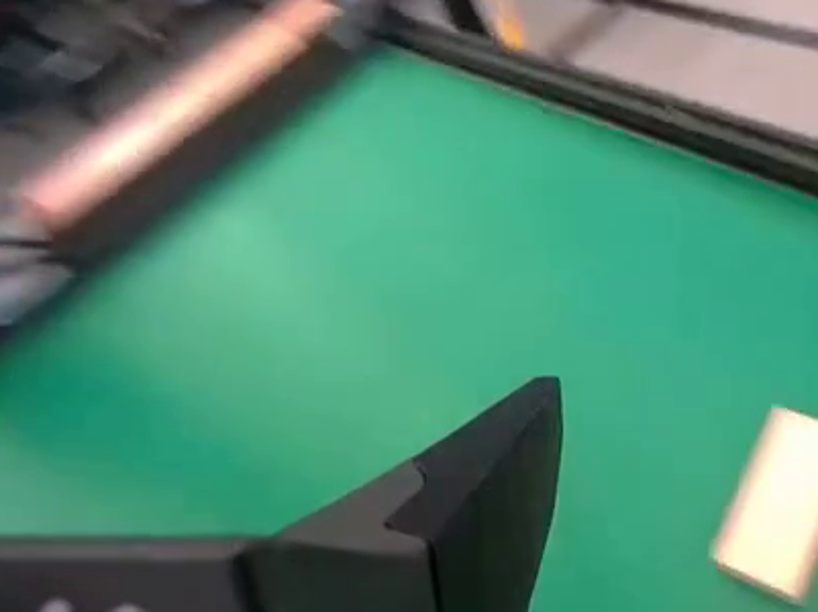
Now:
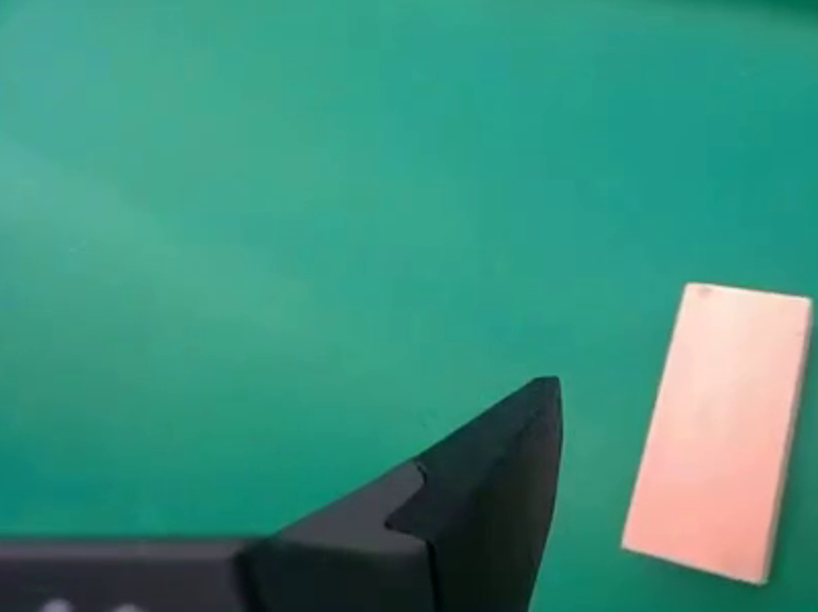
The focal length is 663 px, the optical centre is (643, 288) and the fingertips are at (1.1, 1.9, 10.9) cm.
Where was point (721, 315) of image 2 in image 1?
[791, 431]
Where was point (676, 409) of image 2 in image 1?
[752, 486]
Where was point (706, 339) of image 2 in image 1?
[779, 444]
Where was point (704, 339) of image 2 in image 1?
[778, 444]
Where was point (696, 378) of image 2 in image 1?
[767, 468]
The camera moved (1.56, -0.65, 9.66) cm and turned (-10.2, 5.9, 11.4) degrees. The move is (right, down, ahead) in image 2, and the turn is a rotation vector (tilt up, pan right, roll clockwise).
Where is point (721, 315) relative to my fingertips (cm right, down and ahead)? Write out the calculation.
In image 1: (791, 431)
Lens distortion: small
Without the rotation = (791, 431) rotated by (10.2, -5.9, -11.4) degrees = (732, 286)
Disparity in y = 286 - 315 = -29 px
Pixels from centre = 286 - 288 = -2 px
Depth = (focal length · move down - pixels from centre · move ahead) / disparity = (663 · (-0.65) - (-2) · 9.66) / (-29) = (-430.95 - (-19.32)) / (-29) = -411.63 / (-29) = 14.2 cm
Right of the camera = (x - centre x) · depth / focal length = (721 - 643) · 14.2 / 663 = 1.7 cm
Down from the camera = (y - centre y) · depth / focal length = (315 - 288) · 14.2 / 663 = 0.6 cm
Offset = (right, down, depth) - fingertips = (1.7, 0.6, 14.2) - (1.1, 1.9, 10.9) = (0.6, -1.3, 3.3) cm
Between the fingers? no
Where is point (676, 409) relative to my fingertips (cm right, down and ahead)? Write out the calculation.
In image 1: (752, 486)
Lens distortion: small
Without the rotation = (752, 486) rotated by (10.2, -5.9, -11.4) degrees = (704, 344)
Disparity in y = 344 - 409 = -65 px
Pixels from centre = 344 - 288 = 56 px
Depth = (focal length · move down - pixels from centre · move ahead) / disparity = (663 · (-0.65) - 56 · 9.66) / (-65) = (-430.95 - 540.96) / (-65) = -971.91 / (-65) = 15.0 cm
Right of the camera = (x - centre x) · depth / focal length = (676 - 643) · 15.0 / 663 = 0.7 cm
Down from the camera = (y - centre y) · depth / focal length = (409 - 288) · 15.0 / 663 = 2.7 cm
Offset = (right, down, depth) - fingertips = (0.7, 2.7, 15.0) - (1.1, 1.9, 10.9) = (-0.4, 0.8, 4.1) cm
Between the fingers? no
